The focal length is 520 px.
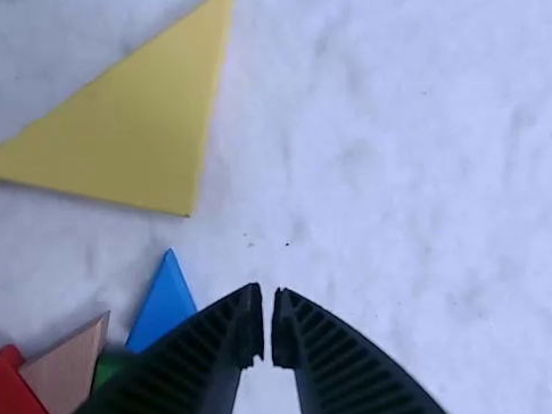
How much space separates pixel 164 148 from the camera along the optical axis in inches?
6.14

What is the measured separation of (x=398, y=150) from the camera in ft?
0.535

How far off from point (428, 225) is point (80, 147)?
0.364 ft

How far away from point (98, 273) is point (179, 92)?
6.5 centimetres

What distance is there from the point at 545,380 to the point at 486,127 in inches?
3.45

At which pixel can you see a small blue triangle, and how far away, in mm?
(171, 295), 165 mm

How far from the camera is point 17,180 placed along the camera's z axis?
15.7cm

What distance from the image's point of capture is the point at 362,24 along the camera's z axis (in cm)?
15.7

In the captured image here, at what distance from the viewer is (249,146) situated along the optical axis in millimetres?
163

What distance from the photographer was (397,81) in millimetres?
160

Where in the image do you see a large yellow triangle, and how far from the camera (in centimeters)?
[123,135], 15.5 centimeters

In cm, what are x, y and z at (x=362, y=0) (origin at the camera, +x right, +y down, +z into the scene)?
(2.6, -6.2, 15.6)

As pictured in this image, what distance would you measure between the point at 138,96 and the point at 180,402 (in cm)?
9.5

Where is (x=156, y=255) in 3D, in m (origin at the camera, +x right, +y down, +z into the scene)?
(-0.039, 0.016, 0.168)

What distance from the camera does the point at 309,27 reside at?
158 mm

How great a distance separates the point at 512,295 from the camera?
170 millimetres
